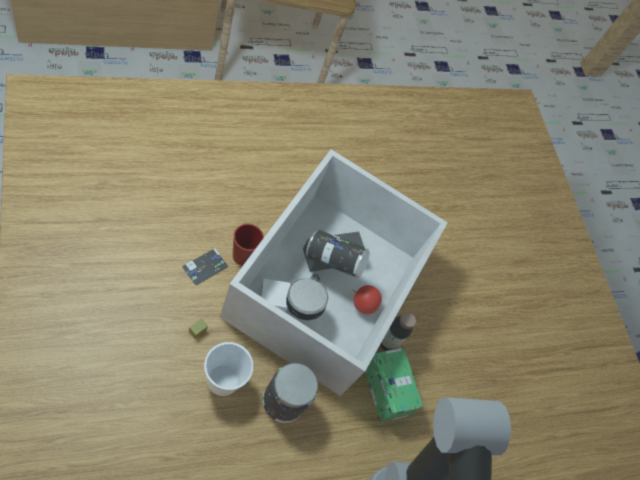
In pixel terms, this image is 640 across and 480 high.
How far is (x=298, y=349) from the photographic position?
1323mm

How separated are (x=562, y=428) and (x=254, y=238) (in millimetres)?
796

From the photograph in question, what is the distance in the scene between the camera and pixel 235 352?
1308 millimetres

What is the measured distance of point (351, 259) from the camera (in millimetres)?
1382

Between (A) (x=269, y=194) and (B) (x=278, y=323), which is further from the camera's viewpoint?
(A) (x=269, y=194)

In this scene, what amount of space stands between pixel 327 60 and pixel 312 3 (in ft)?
0.880

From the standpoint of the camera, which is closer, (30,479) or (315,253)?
(30,479)

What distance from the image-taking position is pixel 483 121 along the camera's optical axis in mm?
1865

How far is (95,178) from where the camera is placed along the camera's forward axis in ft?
4.879

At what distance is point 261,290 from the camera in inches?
55.44

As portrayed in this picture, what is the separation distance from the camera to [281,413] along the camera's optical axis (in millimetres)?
1277

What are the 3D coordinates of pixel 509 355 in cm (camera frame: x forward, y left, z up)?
(153.3, -43.3, -26.4)

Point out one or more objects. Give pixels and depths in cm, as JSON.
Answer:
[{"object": "jar", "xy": [290, 392], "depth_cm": 124.1}, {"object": "bottle", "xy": [398, 331], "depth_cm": 138.2}]

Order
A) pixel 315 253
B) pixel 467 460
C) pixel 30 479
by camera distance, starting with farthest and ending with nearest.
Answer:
pixel 315 253 → pixel 30 479 → pixel 467 460

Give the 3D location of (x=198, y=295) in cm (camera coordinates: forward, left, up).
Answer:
(141.7, 25.6, -11.7)

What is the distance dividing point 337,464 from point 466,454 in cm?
40.2

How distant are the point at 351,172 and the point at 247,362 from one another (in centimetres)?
47.3

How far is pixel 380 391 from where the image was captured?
4.466ft
